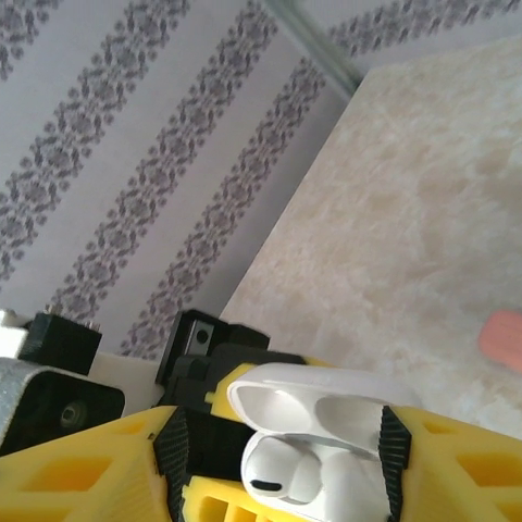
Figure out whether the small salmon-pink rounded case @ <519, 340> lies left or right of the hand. Right.
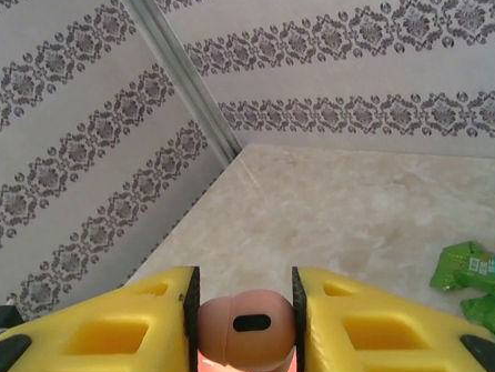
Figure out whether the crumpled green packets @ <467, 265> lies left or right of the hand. Right.
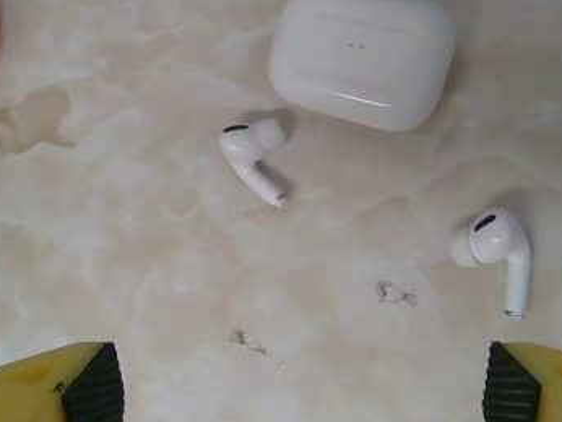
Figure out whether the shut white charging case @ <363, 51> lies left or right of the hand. Right.
